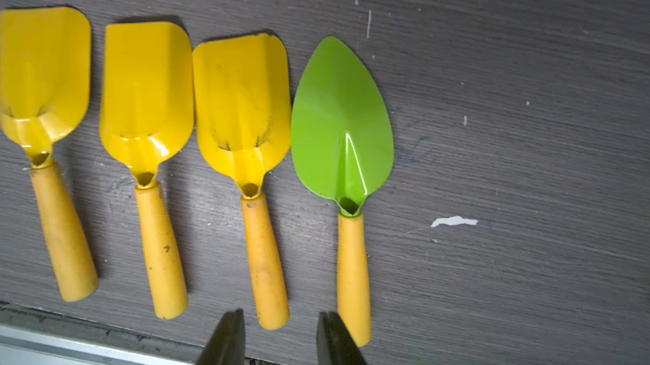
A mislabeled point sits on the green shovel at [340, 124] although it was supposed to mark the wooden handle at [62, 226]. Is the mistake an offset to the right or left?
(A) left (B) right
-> (B)
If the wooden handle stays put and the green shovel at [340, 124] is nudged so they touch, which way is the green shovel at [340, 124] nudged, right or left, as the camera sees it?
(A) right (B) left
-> (B)
